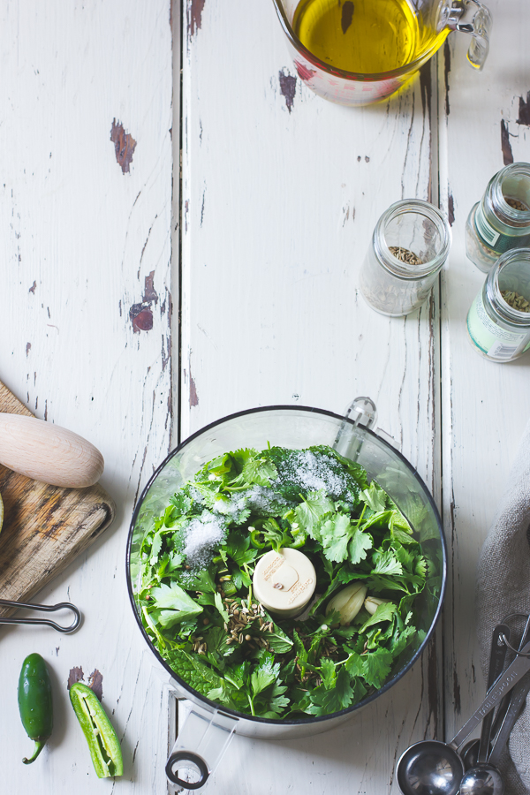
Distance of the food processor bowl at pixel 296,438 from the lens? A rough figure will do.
About 62 cm.
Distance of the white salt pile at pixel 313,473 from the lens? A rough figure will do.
About 57 cm.
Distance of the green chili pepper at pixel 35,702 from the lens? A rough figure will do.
About 59 cm.
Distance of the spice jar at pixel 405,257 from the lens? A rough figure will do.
About 65 cm.
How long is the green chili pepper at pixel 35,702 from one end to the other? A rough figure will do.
About 6 cm.
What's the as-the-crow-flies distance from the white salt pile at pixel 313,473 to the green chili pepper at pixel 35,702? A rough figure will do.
About 22 cm.
